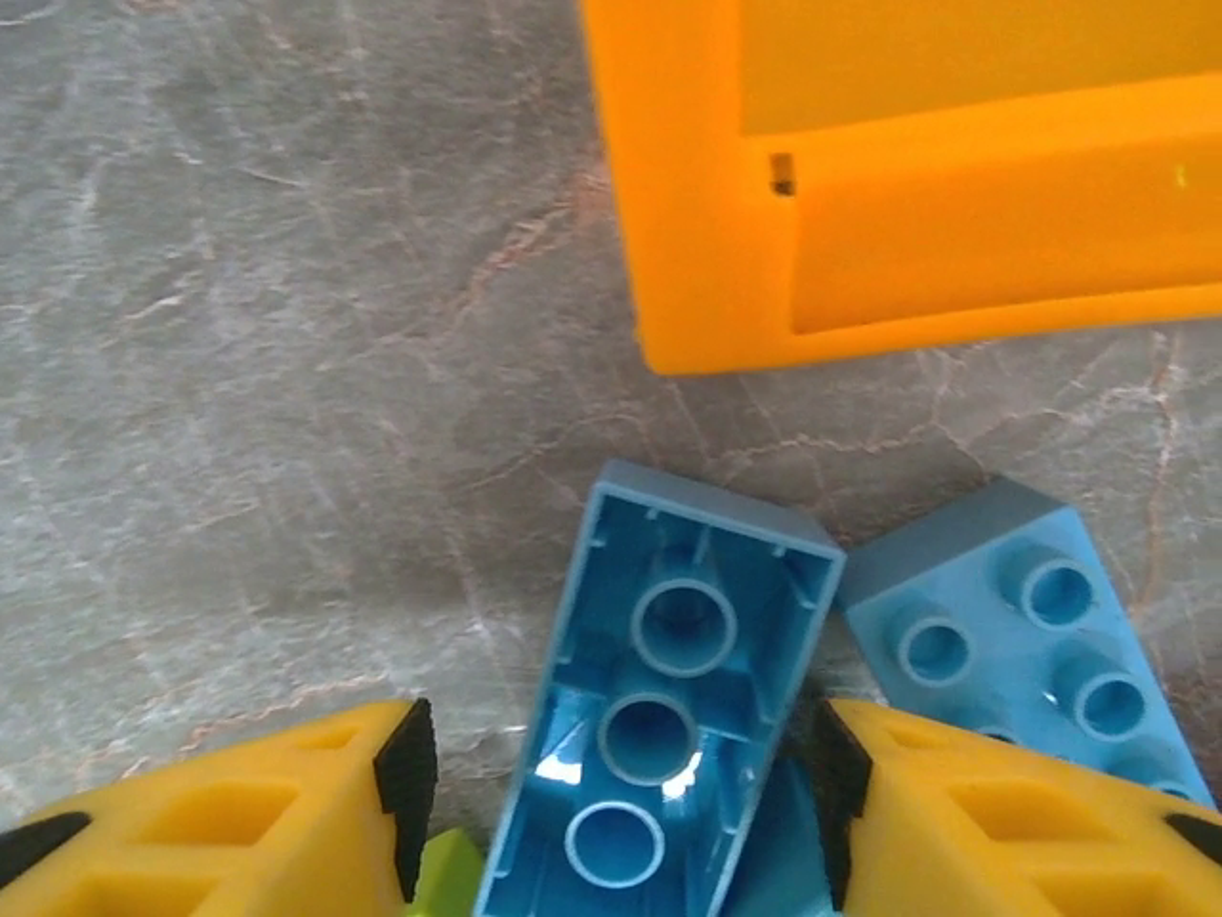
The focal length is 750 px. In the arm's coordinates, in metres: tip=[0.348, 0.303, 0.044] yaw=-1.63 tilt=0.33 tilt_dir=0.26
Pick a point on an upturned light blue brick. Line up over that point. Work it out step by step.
Upturned light blue brick: at (657, 736)
Spot straight below the gripper: (626, 711)
Error right in the image ≈ 0.004 m
Error up in the image ≈ -0.006 m
Image right, in the arm's axes = (cos(yaw), sin(yaw)) = (cos(-1.63), sin(-1.63)) = (-0.059, -0.998)
Image up, in the arm's axes = (-sin(yaw), cos(yaw)) = (0.998, -0.059)
Move = error right × image right + error up × image up = 0.004 × (-0.059, -0.998) + (-0.006) × (0.998, -0.059) = (-0.006, -0.004) m
Target = tip + move = (0.348, 0.303) + (-0.006, -0.004) = (0.342, 0.299) m
Distance to move = √((-0.006)² + (-0.004)²) = 0.007 m
Lined up before moving (within 0.02 m)? 0.007 < 0.02, so yes
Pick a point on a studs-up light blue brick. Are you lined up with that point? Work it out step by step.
Studs-up light blue brick: at (1011, 629)
Spot straight below the gripper: (626, 711)
Error right in the image ≈ 0.049 m
Error up in the image ≈ 0.013 m
Image right, in the arm's axes = (cos(yaw), sin(yaw)) = (cos(-1.63), sin(-1.63)) = (-0.059, -0.998)
Image up, in the arm's axes = (-sin(yaw), cos(yaw)) = (0.998, -0.059)
Move = error right × image right + error up × image up = 0.049 × (-0.059, -0.998) + 0.013 × (0.998, -0.059) = (0.010, -0.050) m
Target = tip + move = (0.348, 0.303) + (0.010, -0.050) = (0.358, 0.253) m
Distance to move = √(0.010² + (-0.050)²) = 0.051 m
Lined up (within 0.02 m)? 0.051 ≥ 0.02, so no
